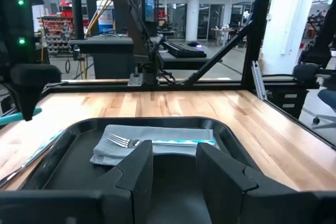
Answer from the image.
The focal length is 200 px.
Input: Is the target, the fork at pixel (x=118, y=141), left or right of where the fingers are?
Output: left
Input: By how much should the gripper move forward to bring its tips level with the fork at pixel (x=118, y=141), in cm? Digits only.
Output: 26.6
